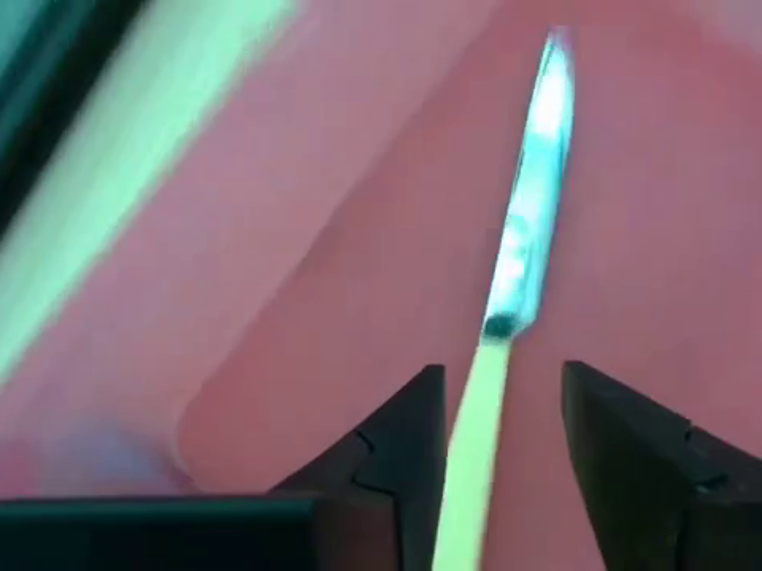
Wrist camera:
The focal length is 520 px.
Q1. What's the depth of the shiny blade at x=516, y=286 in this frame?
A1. 6.3 inches

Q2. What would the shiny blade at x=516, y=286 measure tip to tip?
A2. 3.9 inches

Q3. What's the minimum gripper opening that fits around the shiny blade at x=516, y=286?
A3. 0.6 inches

